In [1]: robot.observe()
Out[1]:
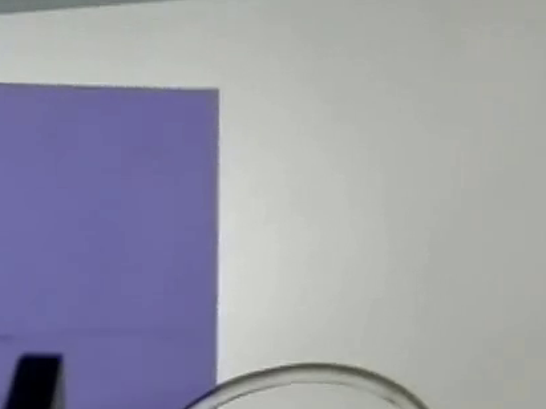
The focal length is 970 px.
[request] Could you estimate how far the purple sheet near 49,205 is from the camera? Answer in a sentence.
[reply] The purple sheet near 49,205 lies at roughly 532mm from the camera.
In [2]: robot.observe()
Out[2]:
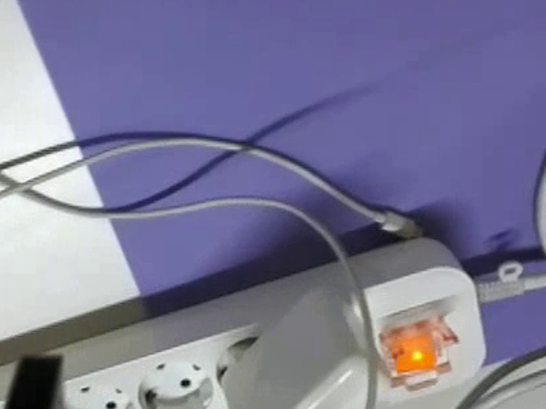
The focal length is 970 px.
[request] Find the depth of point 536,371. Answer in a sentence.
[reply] The camera is separated from point 536,371 by 576mm.
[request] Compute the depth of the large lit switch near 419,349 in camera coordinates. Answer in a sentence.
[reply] The distance from the camera to the large lit switch near 419,349 is 511mm.
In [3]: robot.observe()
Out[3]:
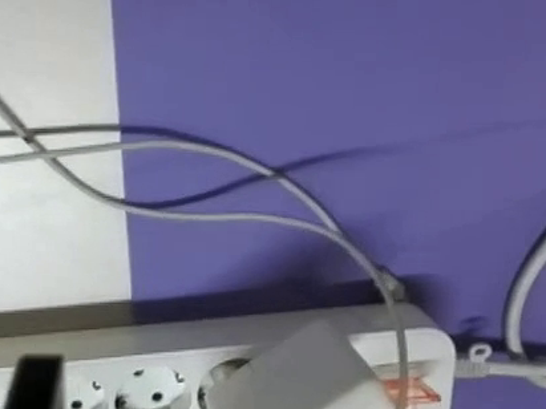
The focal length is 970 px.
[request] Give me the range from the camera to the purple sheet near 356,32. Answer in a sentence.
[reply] The purple sheet near 356,32 is at a depth of 497mm.
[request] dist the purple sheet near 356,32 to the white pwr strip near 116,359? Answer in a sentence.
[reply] Measured in 3D, the distance from the purple sheet near 356,32 to the white pwr strip near 116,359 is 199mm.
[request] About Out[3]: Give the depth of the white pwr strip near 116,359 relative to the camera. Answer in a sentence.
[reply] The white pwr strip near 116,359 sits 462mm from the camera.
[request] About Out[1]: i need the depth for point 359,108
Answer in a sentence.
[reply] The estimated depth of point 359,108 from the camera is 528mm.
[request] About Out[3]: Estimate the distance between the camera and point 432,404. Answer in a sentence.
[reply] The distance from the camera to point 432,404 comes out to 522mm.
